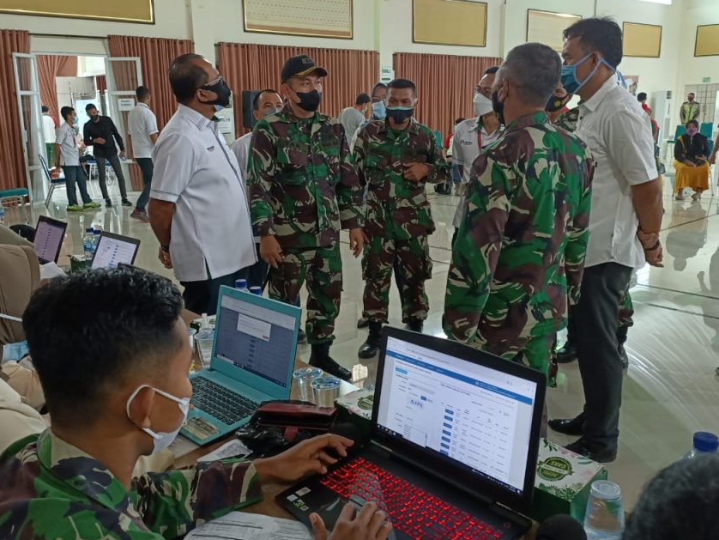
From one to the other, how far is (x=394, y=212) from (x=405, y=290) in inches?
18.8

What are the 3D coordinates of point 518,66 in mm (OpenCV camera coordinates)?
(484, -621, 1865)

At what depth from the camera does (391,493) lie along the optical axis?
1.21 metres

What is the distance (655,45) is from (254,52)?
468 inches

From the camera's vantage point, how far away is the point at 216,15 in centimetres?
969

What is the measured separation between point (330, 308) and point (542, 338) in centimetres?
135

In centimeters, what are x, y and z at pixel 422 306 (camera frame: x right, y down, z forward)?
(37, 21, 365)

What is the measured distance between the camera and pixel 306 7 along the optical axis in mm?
10585

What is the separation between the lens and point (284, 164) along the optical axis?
2956 millimetres

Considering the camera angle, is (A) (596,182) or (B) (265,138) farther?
(B) (265,138)

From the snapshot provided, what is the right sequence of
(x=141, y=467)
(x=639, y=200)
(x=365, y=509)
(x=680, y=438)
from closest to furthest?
(x=365, y=509) → (x=141, y=467) → (x=639, y=200) → (x=680, y=438)

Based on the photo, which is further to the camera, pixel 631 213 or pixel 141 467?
pixel 631 213

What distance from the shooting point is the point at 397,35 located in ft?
38.9

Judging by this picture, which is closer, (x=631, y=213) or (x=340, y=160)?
(x=631, y=213)

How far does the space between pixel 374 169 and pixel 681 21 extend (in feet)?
56.2

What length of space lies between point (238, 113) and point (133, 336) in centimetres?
983

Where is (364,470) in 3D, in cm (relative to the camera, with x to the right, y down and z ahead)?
(1, 42, 128)

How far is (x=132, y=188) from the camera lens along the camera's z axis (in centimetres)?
981

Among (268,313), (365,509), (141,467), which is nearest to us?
(365,509)

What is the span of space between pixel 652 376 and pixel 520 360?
1.60 meters

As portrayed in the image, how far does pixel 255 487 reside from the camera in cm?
125

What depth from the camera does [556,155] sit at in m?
1.87

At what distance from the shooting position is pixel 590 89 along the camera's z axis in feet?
7.47
